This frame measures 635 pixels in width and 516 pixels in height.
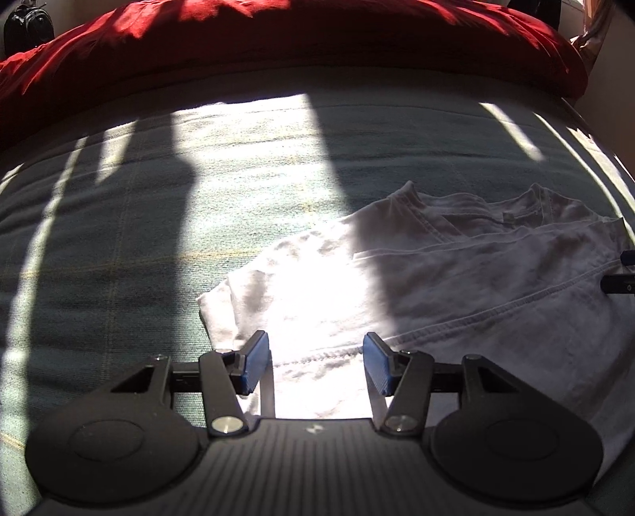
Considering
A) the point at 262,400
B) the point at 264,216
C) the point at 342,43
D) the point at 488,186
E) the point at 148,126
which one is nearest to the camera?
the point at 262,400

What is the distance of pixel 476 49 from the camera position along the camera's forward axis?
41.0 centimetres

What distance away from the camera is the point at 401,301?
0.179 meters

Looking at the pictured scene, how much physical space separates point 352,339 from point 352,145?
0.650ft

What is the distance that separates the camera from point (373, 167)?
10.20 inches

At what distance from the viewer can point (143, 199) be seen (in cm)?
22.6

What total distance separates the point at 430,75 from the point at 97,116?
55.0 cm

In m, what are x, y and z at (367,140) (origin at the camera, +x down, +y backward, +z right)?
(-0.131, -0.283, 0.054)

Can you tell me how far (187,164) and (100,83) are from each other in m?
0.314

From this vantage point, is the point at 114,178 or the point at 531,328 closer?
the point at 531,328

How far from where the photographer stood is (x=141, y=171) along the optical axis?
0.809 feet

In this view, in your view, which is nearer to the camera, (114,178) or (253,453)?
(253,453)

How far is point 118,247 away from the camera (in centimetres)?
19.9

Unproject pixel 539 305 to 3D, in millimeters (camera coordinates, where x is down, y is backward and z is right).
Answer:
(28, -175, 169)

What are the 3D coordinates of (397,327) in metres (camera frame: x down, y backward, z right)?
(0.035, -0.169, 0.049)

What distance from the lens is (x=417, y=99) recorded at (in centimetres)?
34.7

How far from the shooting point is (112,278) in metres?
0.184

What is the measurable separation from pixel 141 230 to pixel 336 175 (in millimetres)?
172

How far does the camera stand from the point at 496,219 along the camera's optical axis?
0.226 meters

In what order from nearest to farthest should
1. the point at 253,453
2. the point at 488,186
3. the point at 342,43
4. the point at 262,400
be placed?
the point at 253,453
the point at 262,400
the point at 488,186
the point at 342,43

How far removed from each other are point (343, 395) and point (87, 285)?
0.653 ft

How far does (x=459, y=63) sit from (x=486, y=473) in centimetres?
64.0
